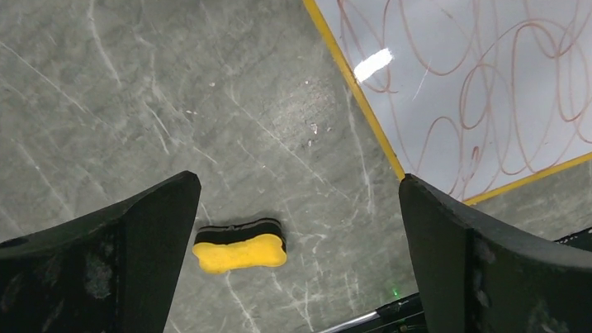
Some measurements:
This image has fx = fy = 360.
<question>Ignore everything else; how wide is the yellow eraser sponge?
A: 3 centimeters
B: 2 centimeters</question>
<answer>A: 3 centimeters</answer>
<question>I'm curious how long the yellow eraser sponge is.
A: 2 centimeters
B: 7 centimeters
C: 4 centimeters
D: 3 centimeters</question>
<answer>B: 7 centimeters</answer>
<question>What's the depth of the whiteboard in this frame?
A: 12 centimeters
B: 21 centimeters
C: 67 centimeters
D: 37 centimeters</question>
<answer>B: 21 centimeters</answer>
